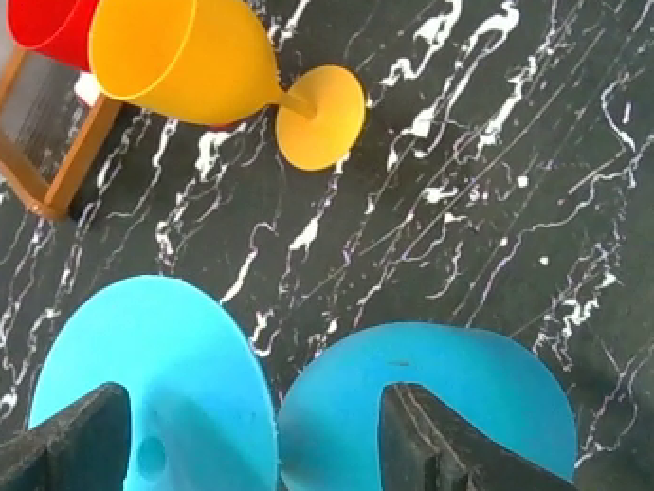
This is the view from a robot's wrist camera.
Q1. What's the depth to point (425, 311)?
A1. 18.1 in

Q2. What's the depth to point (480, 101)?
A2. 18.3 in

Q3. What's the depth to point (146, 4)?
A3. 17.0 in

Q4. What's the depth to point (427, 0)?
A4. 19.7 in

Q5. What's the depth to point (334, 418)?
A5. 8.0 in

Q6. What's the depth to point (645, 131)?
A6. 16.0 in

